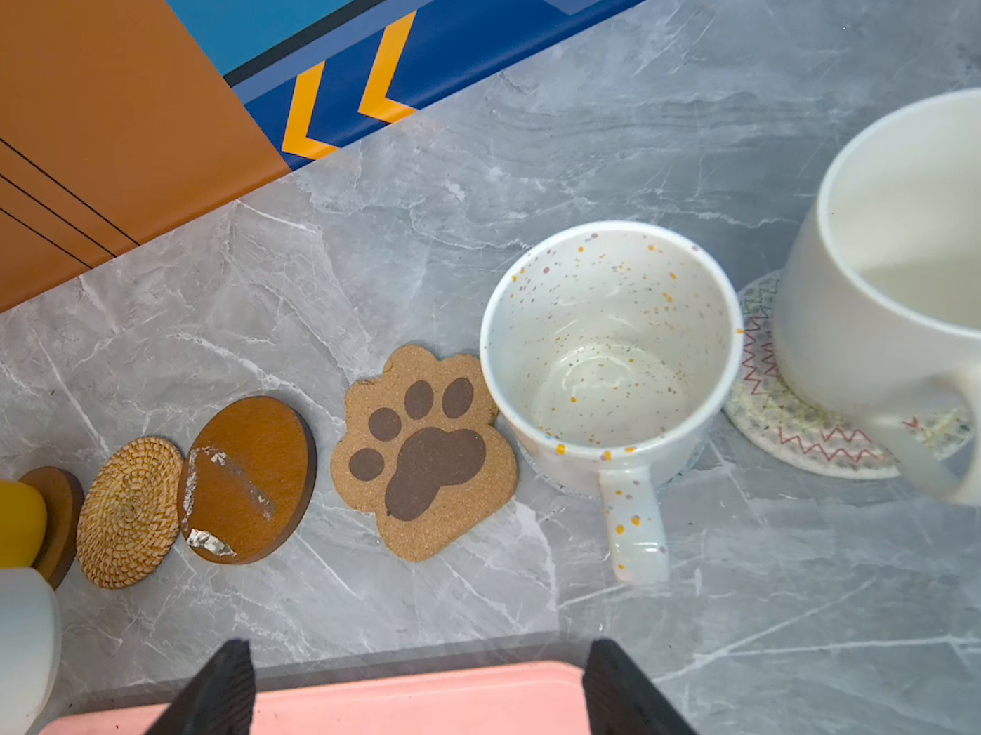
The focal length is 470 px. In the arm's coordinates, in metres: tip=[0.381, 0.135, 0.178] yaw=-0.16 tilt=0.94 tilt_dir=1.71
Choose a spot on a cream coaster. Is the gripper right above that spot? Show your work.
Cream coaster: at (804, 434)
Spot straight below the gripper: (547, 635)
Error right in the picture ≈ 0.127 m
Error up in the picture ≈ 0.078 m
Picture right, in the arm's axes = (cos(yaw), sin(yaw)) = (cos(-0.16), sin(-0.16)) = (0.987, -0.159)
Picture up, in the arm's axes = (-sin(yaw), cos(yaw)) = (0.159, 0.987)
Move = error right × picture right + error up × picture up = 0.127 × (0.987, -0.159) + 0.078 × (0.159, 0.987) = (0.138, 0.057) m
Target = tip + move = (0.381, 0.135) + (0.138, 0.057) = (0.519, 0.192) m
Length of the move = √(0.138² + 0.057²) = 0.149 m
Lined up (within 0.02 m)? 0.149 ≥ 0.02, so no
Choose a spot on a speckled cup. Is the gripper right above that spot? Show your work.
Speckled cup: at (612, 317)
Spot straight below the gripper: (547, 635)
Error right in the picture ≈ 0.054 m
Error up in the picture ≈ 0.136 m
Picture right, in the arm's axes = (cos(yaw), sin(yaw)) = (cos(-0.16), sin(-0.16)) = (0.987, -0.159)
Picture up, in the arm's axes = (-sin(yaw), cos(yaw)) = (0.159, 0.987)
Move = error right × picture right + error up × picture up = 0.054 × (0.987, -0.159) + 0.136 × (0.159, 0.987) = (0.075, 0.126) m
Target = tip + move = (0.381, 0.135) + (0.075, 0.126) = (0.456, 0.261) m
Length of the move = √(0.075² + 0.126²) = 0.147 m
Lined up (within 0.02 m)? 0.147 ≥ 0.02, so no
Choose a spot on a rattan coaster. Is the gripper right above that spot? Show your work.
Rattan coaster: at (130, 517)
Spot straight below the gripper: (547, 635)
Error right in the picture ≈ -0.301 m
Error up in the picture ≈ 0.075 m
Picture right, in the arm's axes = (cos(yaw), sin(yaw)) = (cos(-0.16), sin(-0.16)) = (0.987, -0.159)
Picture up, in the arm's axes = (-sin(yaw), cos(yaw)) = (0.159, 0.987)
Move = error right × picture right + error up × picture up = -0.301 × (0.987, -0.159) + 0.075 × (0.159, 0.987) = (-0.285, 0.122) m
Target = tip + move = (0.381, 0.135) + (-0.285, 0.122) = (0.096, 0.257) m
Length of the move = √((-0.285)² + 0.122²) = 0.310 m
Lined up (within 0.02 m)? 0.310 ≥ 0.02, so no
